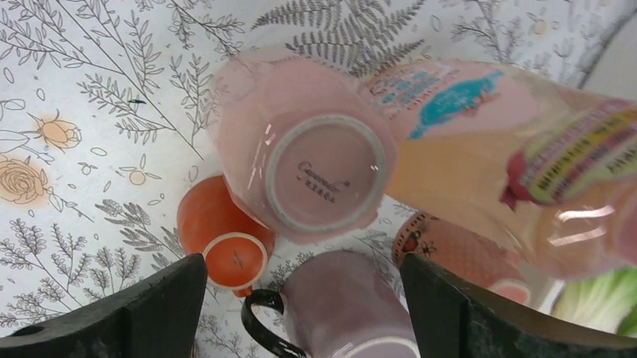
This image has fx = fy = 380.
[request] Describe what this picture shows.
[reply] Several pink, orange and mauve cup-like items lie on a white surface with a plant pattern, with two dark gripper fingers at the bottom edge.
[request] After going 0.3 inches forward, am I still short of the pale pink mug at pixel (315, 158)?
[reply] yes
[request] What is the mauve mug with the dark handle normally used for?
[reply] It is normally used for drinking.
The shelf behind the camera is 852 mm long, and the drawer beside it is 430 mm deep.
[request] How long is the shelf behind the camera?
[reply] The shelf is 852 mm long.
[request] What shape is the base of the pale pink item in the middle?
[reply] Round, like a circle
